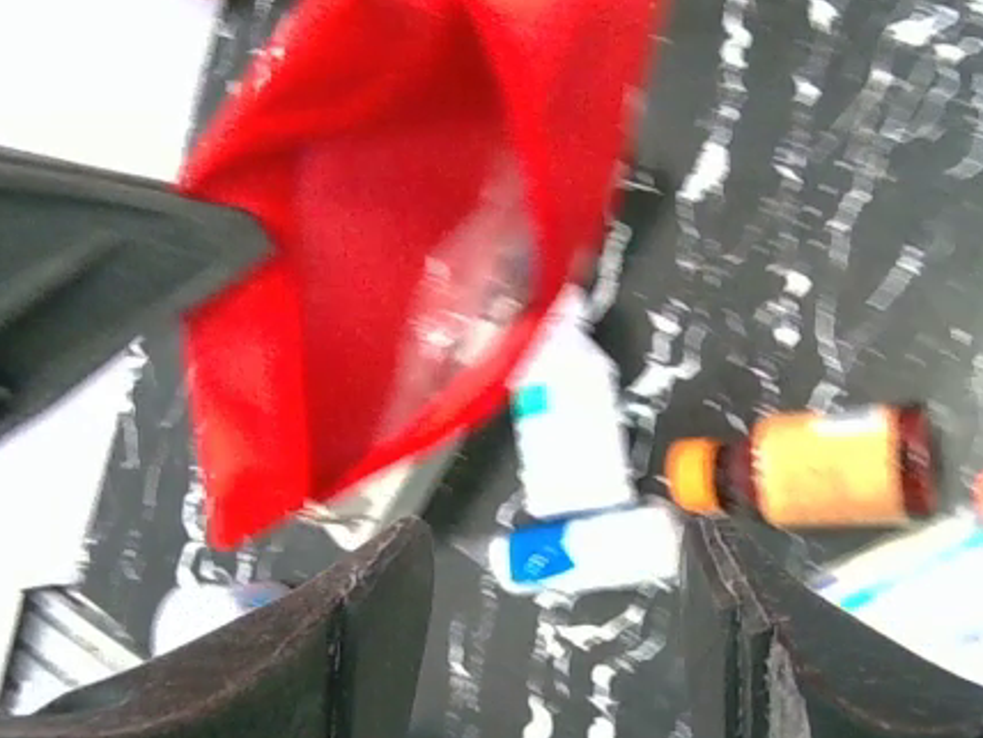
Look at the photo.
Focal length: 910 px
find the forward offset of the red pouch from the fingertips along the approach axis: 11.5 centimeters.
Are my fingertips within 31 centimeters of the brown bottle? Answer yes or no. Yes.
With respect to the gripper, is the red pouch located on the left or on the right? Left.
